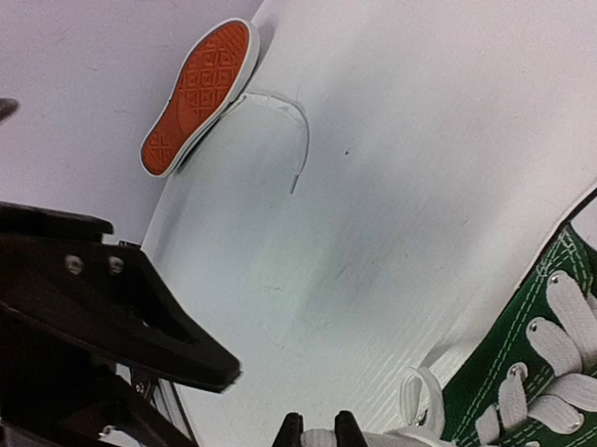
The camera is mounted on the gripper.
remaining stroke from fingertips to the orange shoe at (219, 65) - 37.9 centimetres
the green shoe at (551, 399) depth - 9.0 centimetres
Wrist image vertical direction from the gripper axis for the orange shoe at (219, 65) - up
